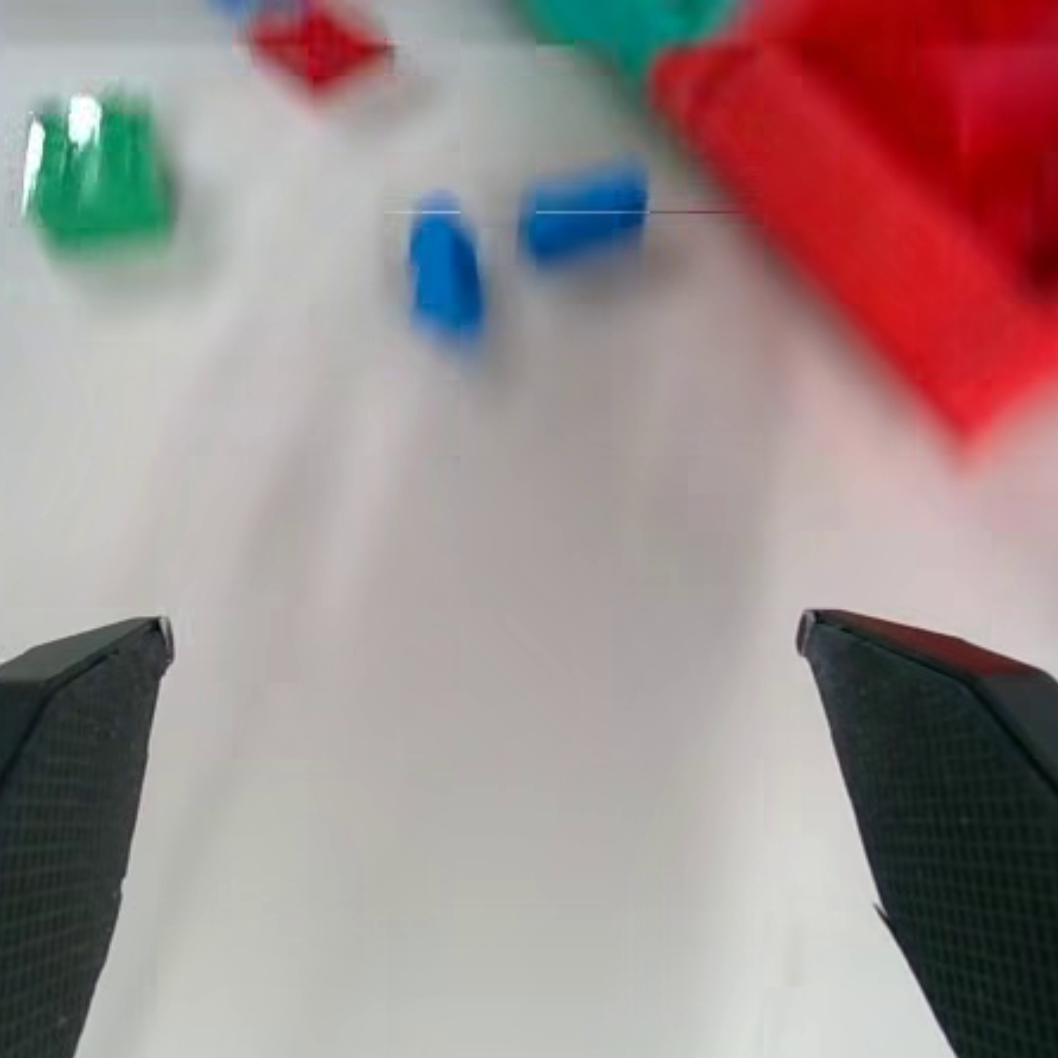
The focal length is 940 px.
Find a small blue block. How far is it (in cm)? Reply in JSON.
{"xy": [584, 212], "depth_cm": 24.9}
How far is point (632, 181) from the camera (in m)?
0.257
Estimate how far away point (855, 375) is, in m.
0.229
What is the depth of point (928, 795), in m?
0.080
